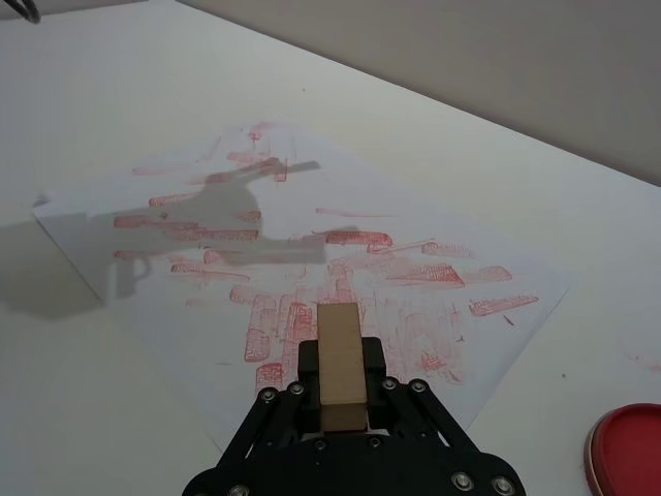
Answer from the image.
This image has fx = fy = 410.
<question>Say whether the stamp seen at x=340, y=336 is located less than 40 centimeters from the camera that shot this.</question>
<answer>yes</answer>
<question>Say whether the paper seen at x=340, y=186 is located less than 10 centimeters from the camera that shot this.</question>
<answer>no</answer>
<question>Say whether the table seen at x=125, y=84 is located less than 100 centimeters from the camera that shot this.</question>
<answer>yes</answer>
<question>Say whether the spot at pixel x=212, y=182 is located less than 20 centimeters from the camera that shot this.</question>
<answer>no</answer>
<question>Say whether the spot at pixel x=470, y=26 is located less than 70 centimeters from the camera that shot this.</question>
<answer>yes</answer>
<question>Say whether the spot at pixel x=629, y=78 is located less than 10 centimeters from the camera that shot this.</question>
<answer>no</answer>
